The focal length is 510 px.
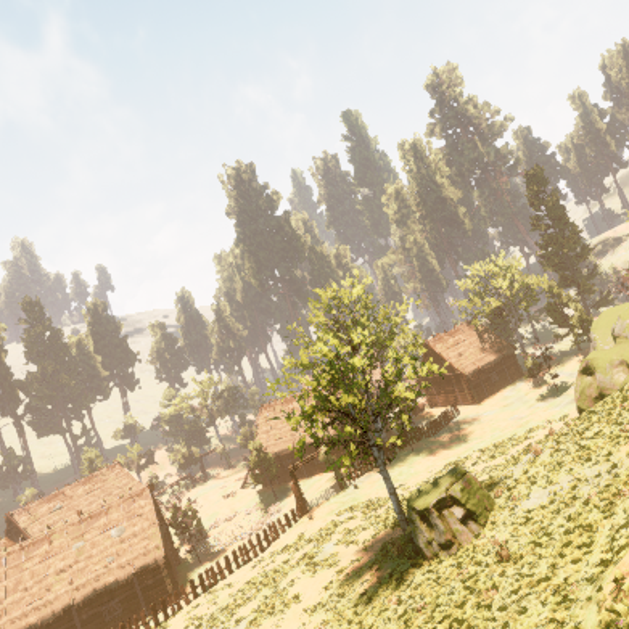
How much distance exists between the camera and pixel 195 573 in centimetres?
4535

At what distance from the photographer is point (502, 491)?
22838 mm

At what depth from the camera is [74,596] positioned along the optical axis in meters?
40.0

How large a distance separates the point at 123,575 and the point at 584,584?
35972mm

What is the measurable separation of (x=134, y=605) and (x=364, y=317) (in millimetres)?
26558

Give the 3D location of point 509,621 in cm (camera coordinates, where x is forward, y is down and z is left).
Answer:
(1424, 804, -529)

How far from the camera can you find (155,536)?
140 ft

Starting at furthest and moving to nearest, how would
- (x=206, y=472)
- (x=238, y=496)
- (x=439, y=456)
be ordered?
1. (x=206, y=472)
2. (x=238, y=496)
3. (x=439, y=456)

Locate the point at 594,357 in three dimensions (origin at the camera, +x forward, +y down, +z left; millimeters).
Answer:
(28624, 2409, -16325)

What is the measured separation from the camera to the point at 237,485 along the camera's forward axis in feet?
216

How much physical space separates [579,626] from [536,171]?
62929 millimetres

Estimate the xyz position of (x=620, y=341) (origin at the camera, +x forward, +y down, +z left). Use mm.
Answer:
(28554, 1507, -17928)

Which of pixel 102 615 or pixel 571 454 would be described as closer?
pixel 571 454

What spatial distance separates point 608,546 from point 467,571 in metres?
6.03

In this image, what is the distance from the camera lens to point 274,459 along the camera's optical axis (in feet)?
182

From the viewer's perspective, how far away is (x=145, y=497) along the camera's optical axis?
45085 millimetres

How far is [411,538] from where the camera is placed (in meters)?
22.8

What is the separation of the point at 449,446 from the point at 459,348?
58.3 ft

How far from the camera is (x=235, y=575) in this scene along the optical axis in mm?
36004

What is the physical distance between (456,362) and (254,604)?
3431 cm

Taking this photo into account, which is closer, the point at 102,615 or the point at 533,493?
the point at 533,493

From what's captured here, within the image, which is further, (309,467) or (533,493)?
(309,467)

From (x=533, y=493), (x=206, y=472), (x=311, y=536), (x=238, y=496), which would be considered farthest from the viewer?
(x=206, y=472)
